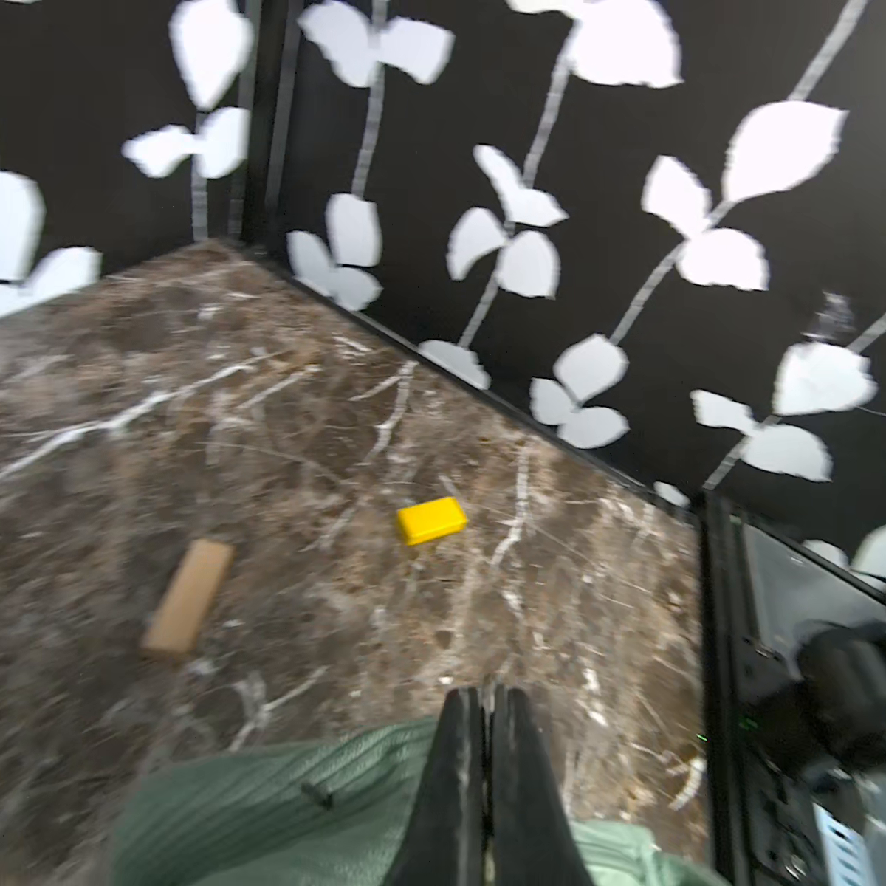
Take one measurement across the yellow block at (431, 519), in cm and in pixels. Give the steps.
Actual span ≈ 5.9 cm
Edge pixels: (401, 529), (461, 510)
Apparent span = √((461 − 401)² + (529 − 510)²) = 63 px
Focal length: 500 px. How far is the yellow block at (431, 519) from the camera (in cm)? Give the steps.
Distance = focal length × actual span ÷ apparent span = 500 × 5.9 ÷ 63 = 46.8 cm
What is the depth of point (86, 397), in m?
0.413
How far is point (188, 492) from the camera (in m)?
0.394
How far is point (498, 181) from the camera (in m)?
0.577
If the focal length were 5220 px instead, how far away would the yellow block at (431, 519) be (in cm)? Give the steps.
Distance = focal length × actual span ÷ apparent span = 5220 × 5.9 ÷ 63 = 488.9 cm
